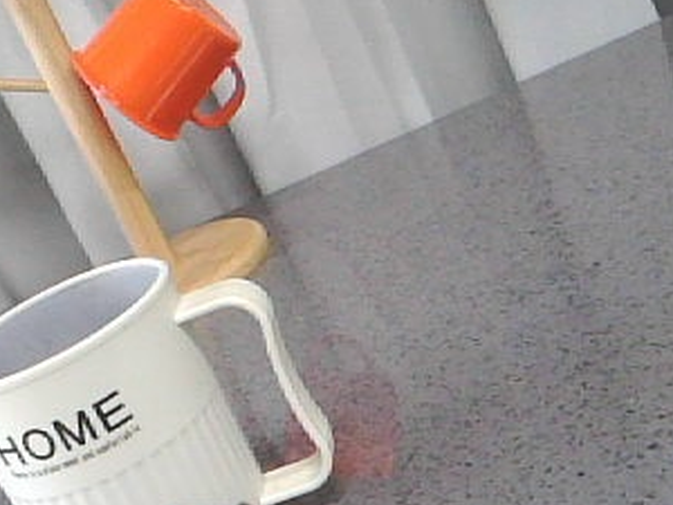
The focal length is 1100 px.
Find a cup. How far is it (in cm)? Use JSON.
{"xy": [164, 46], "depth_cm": 58.7}
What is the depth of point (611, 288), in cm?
42.0
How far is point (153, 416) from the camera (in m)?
0.329
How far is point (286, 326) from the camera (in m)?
0.526
